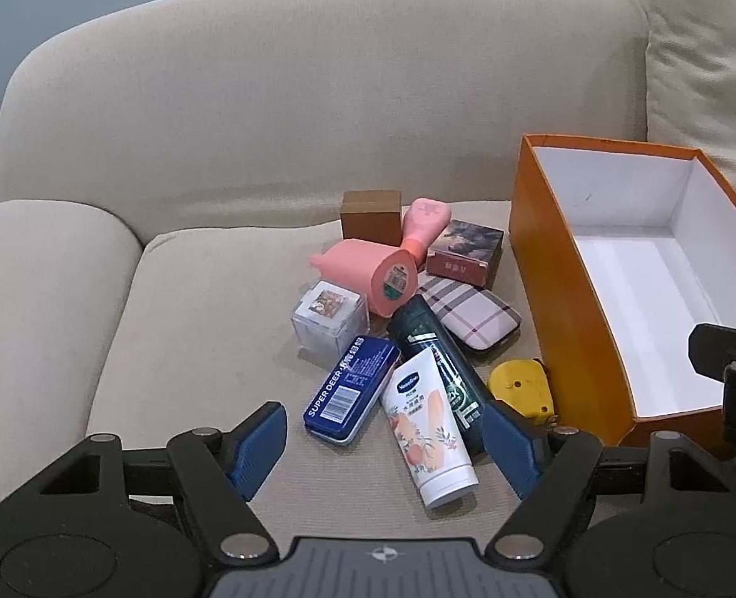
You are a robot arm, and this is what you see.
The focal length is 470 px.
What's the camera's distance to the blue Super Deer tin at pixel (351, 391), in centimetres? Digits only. 34.2
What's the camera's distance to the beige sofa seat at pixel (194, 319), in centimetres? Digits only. 42.1
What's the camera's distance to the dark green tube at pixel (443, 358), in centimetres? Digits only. 34.4
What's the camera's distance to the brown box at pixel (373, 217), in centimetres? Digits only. 42.5
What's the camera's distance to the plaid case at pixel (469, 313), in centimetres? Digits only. 38.8
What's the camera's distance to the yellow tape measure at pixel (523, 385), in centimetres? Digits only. 33.9
